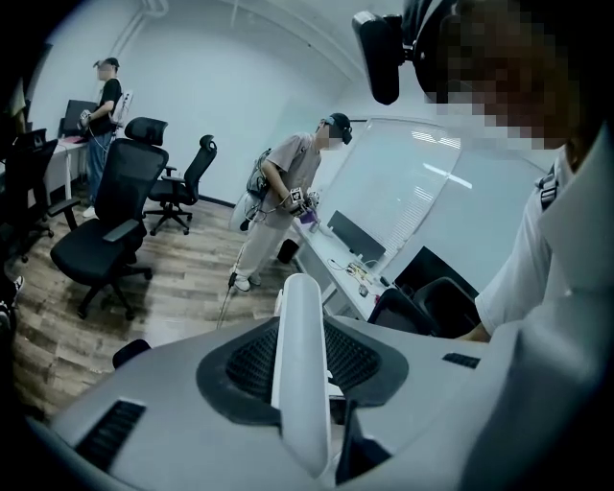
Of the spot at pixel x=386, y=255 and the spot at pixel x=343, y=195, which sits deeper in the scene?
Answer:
the spot at pixel x=343, y=195
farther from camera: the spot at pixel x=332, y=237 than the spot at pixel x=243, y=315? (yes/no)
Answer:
yes
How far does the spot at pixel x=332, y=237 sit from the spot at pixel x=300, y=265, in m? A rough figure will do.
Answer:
approx. 0.8 metres
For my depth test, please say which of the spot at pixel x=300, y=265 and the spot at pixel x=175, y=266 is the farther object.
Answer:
the spot at pixel x=300, y=265
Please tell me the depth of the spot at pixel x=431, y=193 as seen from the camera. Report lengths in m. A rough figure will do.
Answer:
approx. 1.0 metres
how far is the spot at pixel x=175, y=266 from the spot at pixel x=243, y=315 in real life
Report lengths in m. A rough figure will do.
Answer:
approx. 0.8 metres
